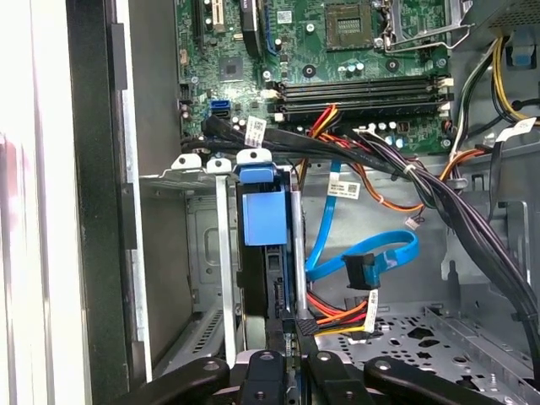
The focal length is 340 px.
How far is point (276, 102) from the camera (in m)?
0.299
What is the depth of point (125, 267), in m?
0.158
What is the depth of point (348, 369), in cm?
10.5
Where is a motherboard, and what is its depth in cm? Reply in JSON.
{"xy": [274, 61], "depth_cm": 30.7}
